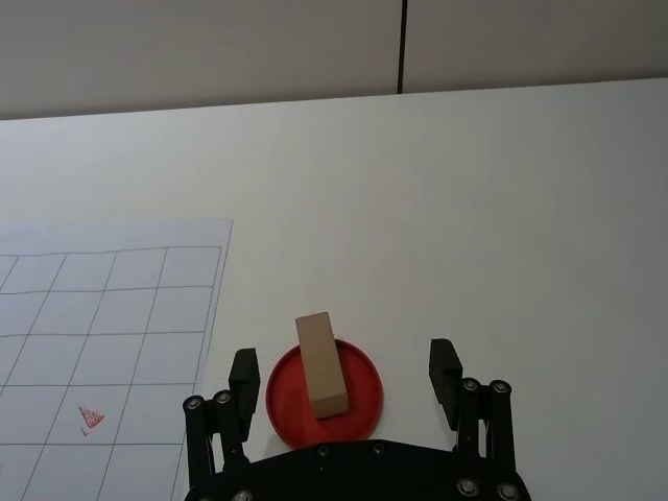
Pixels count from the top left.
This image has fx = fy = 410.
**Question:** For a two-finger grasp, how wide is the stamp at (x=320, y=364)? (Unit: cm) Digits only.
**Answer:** 1.9

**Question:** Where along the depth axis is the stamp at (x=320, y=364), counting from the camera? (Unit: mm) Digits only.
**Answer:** 212

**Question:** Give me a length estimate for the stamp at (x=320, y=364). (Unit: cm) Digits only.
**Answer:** 5.7

